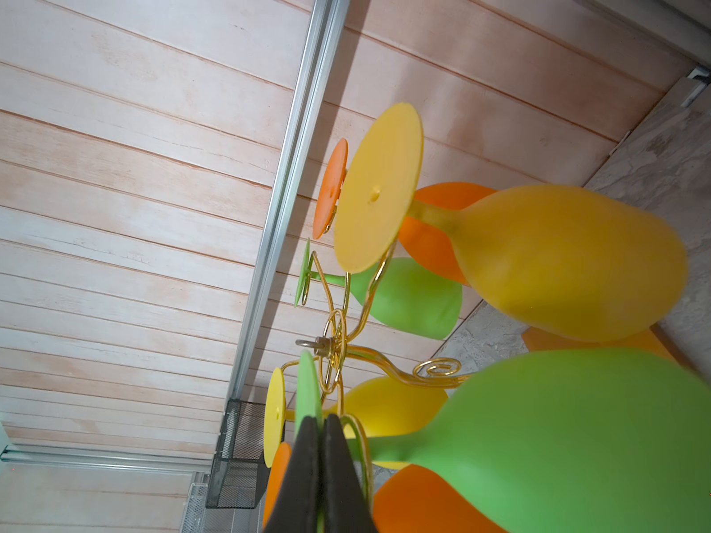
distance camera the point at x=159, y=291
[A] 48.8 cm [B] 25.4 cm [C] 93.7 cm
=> A
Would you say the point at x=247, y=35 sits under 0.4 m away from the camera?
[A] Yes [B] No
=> A
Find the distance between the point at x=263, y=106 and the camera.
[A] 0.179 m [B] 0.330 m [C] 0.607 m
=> B
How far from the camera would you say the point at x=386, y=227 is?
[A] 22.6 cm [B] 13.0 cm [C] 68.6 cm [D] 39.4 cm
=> B
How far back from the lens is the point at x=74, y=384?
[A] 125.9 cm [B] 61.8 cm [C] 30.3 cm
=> B
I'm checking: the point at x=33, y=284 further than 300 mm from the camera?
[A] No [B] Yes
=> B
